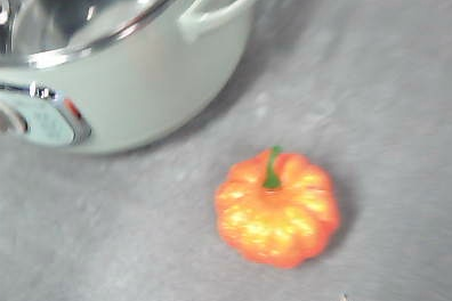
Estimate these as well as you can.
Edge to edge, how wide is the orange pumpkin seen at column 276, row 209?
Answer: 80mm.
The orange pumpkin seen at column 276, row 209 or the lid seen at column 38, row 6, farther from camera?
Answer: The lid.
